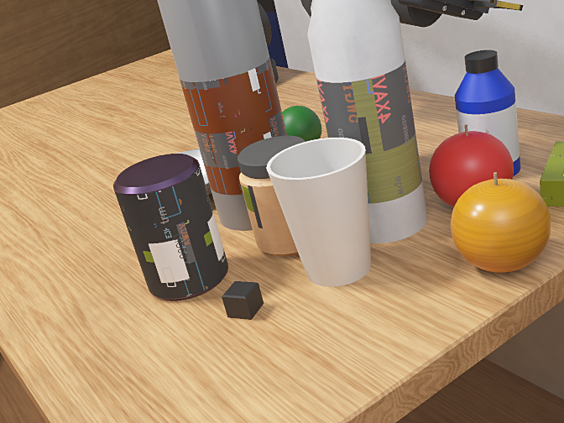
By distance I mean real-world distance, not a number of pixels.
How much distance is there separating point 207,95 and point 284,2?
1.094 metres

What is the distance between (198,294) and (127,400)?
0.419 feet

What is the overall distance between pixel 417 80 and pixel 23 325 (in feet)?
3.224

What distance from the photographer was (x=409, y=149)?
24.38 inches

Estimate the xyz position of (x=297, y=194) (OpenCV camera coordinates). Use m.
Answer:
(0.012, -0.013, 0.555)

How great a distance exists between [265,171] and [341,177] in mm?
94

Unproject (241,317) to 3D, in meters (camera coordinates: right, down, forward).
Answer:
(-0.032, 0.085, 0.583)

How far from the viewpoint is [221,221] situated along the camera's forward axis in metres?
0.747

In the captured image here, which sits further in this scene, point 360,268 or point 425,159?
point 425,159

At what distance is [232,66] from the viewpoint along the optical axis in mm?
652

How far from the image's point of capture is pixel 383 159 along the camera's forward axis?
60.9cm

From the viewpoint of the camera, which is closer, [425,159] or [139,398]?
[139,398]

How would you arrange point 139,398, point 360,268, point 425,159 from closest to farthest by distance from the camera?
1. point 139,398
2. point 360,268
3. point 425,159

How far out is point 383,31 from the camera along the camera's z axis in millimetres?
569

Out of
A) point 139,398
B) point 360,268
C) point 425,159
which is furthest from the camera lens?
point 425,159

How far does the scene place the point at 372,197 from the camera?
62.6 cm

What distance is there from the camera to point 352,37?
56.5cm

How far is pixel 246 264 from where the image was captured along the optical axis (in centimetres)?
66.3

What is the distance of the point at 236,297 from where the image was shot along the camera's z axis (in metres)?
0.575

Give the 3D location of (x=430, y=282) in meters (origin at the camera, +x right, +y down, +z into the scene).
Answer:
(0.118, 0.056, 0.573)

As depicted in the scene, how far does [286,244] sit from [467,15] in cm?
32.4

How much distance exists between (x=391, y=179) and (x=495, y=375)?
1082 millimetres
